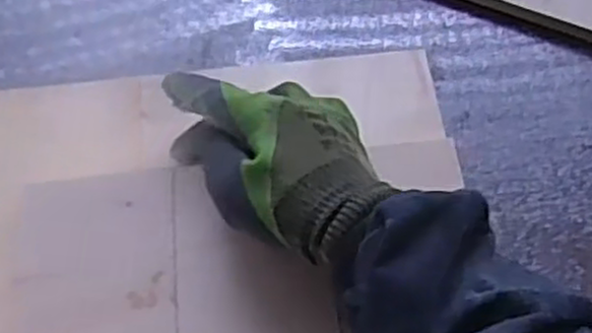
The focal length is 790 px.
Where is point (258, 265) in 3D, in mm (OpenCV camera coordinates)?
(-21, 58, 473)

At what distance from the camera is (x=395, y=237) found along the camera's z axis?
36.7cm

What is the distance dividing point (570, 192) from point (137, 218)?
0.933 feet

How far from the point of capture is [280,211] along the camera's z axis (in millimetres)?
417

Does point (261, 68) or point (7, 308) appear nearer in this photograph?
point (7, 308)

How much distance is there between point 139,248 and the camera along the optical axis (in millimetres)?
486

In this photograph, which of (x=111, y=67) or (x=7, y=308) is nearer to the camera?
(x=7, y=308)

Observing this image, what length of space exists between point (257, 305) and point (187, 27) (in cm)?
24.9

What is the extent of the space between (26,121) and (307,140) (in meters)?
0.226

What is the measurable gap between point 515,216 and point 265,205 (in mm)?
189

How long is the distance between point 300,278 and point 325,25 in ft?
0.747

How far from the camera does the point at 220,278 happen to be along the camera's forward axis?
47.1 cm

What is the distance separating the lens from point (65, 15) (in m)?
0.629

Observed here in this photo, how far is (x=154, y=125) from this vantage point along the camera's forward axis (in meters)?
0.551

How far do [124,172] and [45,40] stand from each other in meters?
0.163

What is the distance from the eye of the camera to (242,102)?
45.3 cm

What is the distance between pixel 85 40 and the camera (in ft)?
2.023

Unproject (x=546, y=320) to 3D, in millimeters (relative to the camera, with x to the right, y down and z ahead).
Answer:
(112, 69, 344)

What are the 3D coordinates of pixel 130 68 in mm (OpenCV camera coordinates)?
(-120, -73, 598)

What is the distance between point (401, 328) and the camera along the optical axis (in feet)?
1.184
